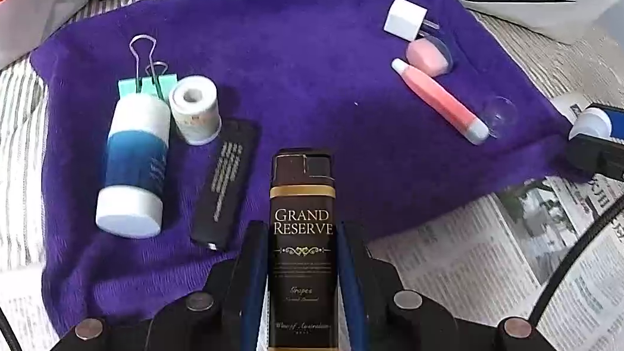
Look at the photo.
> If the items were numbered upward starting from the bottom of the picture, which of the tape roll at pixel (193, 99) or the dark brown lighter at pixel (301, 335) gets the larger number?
The tape roll
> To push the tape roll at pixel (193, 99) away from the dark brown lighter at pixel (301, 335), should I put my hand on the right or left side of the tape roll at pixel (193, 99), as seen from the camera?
Right
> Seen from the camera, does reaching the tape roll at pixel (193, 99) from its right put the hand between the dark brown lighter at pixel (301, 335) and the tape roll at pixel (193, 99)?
Yes
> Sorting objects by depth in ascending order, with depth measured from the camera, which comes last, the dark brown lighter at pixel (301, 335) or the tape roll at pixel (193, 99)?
The tape roll
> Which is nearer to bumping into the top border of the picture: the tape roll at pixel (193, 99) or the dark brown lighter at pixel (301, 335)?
The tape roll
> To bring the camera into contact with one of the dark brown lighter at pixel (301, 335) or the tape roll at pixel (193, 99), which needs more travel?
The tape roll
